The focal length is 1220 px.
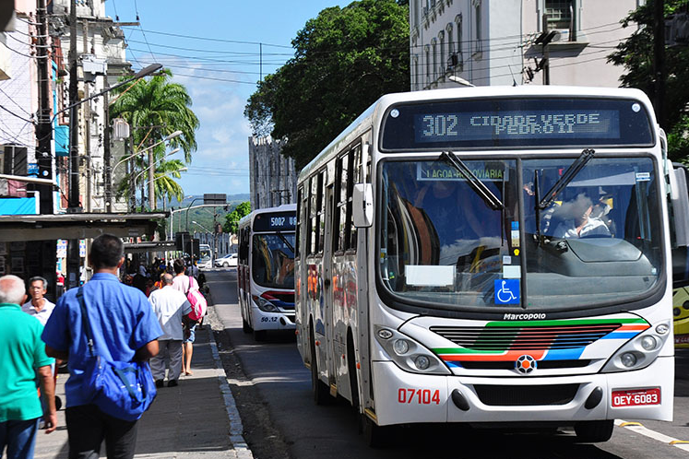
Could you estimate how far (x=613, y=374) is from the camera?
9.60 metres

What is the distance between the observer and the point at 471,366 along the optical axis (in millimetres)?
9583

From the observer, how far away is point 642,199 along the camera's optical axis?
1002 cm

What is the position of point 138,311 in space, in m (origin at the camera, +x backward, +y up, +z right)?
(-6.77, -0.45, -1.14)

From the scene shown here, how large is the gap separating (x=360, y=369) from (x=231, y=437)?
207 cm

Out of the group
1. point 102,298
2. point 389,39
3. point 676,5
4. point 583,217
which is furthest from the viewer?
point 389,39

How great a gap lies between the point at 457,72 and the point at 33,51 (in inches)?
800

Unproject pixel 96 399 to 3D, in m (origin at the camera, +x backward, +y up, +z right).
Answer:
(-6.62, -0.92, -1.35)

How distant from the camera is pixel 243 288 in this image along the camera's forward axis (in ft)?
105

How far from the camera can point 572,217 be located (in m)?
9.87

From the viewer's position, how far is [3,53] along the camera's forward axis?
32.5 metres

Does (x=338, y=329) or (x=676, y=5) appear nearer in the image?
(x=338, y=329)

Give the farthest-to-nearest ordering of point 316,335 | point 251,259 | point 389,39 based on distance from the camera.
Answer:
point 389,39, point 251,259, point 316,335

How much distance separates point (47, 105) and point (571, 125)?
2116cm

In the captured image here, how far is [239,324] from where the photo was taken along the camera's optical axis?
122ft

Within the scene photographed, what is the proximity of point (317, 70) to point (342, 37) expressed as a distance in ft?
7.38

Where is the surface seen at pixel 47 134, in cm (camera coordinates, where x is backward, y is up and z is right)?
(-2960, 231, -720)

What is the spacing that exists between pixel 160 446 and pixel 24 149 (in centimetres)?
2029

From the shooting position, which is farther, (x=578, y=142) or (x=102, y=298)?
(x=578, y=142)

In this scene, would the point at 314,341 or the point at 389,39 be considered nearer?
the point at 314,341

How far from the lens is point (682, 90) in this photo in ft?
106

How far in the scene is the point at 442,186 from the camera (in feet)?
32.8

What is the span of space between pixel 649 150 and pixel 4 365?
18.1 ft
